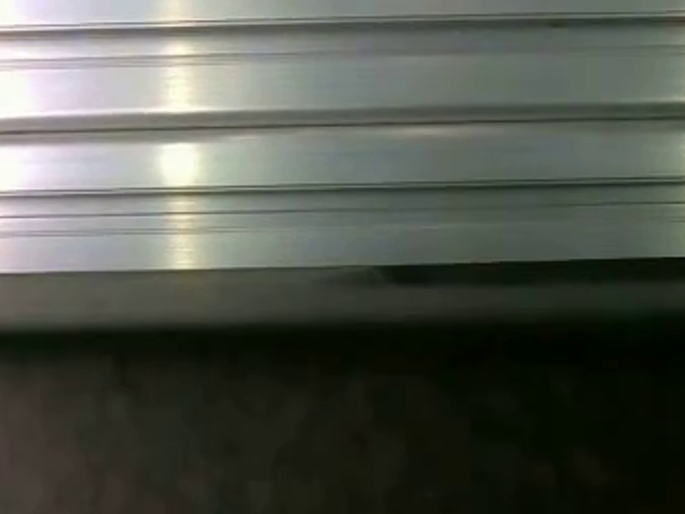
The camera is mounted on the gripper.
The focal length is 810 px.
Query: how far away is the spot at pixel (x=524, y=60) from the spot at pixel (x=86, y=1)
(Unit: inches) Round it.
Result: 4
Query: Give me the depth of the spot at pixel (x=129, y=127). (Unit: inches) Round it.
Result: 8
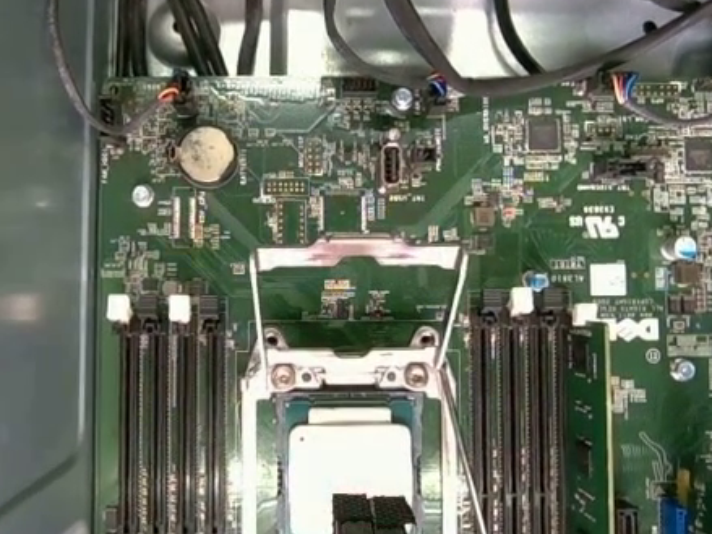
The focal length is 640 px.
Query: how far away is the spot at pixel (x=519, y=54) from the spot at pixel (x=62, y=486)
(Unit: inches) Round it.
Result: 9
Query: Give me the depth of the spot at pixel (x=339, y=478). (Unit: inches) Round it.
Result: 9
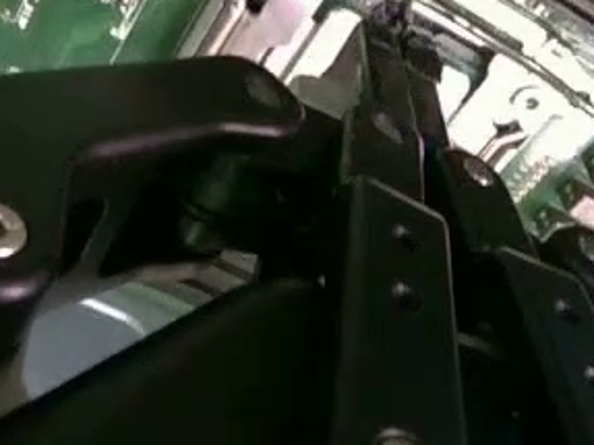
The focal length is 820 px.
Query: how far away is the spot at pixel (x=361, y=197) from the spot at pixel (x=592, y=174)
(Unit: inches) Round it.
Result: 5
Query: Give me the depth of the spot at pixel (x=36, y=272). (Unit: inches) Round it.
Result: 3
